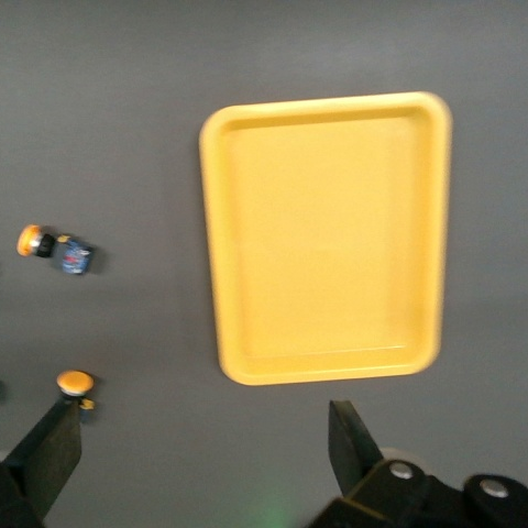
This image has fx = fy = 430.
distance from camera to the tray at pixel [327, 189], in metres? 0.499 m
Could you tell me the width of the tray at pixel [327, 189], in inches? 10.6 in
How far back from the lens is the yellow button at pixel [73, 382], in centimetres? 55.6 cm
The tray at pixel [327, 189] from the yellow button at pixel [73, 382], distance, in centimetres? 40.4 cm
